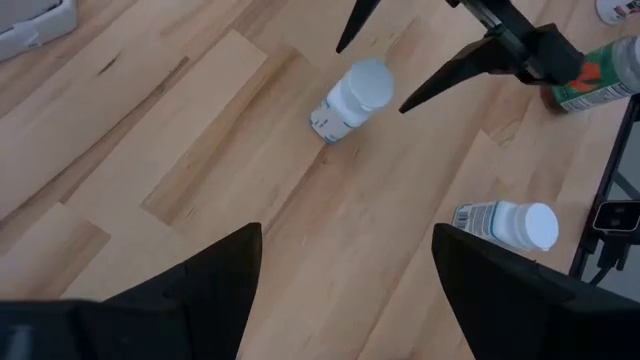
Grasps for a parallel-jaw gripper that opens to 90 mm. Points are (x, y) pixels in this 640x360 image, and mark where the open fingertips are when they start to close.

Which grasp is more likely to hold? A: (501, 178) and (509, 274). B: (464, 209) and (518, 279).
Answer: A

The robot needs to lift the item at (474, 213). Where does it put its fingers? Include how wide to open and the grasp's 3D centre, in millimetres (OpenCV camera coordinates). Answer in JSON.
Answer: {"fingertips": [[506, 190], [512, 260]], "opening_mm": 66, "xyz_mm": [177, 40, 304]}

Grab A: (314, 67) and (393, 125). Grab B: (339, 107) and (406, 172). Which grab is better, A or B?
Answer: A

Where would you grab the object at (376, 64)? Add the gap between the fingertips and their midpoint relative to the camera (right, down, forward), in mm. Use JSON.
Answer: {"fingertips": [[329, 72], [377, 126]], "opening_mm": 60, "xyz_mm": [27, -70, 271]}

